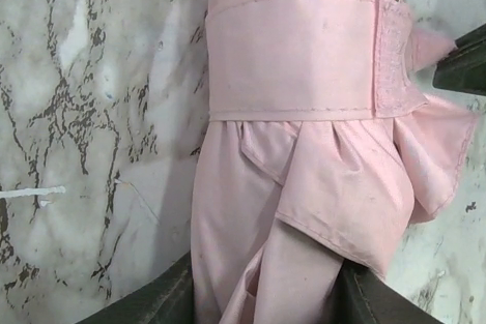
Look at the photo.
(1) On the screen, to get to the pink strap at x=305, y=54, which vertical direction does the pink fabric at x=305, y=205 need to take? Answer in JSON.
Solution: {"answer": "up"}
(2) Looking at this shot, are the fingertips on the left side of the pink strap at x=305, y=54? Answer in JSON.
Solution: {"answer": true}
